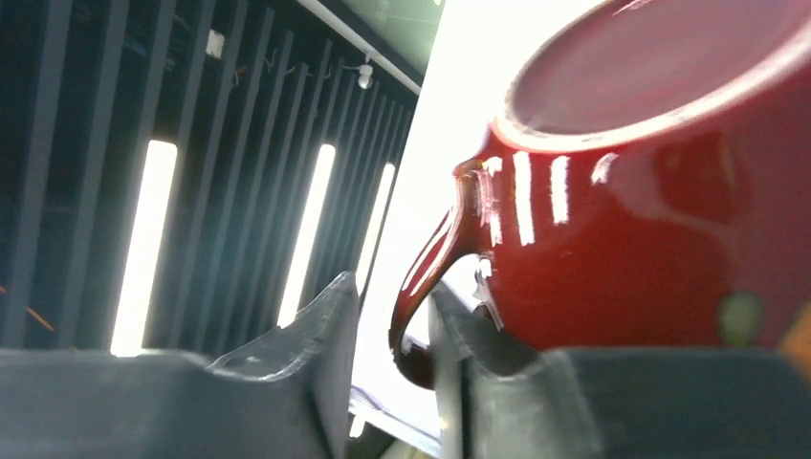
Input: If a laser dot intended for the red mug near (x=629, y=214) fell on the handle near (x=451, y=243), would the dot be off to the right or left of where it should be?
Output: left
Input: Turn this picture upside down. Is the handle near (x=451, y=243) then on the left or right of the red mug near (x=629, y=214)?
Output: right
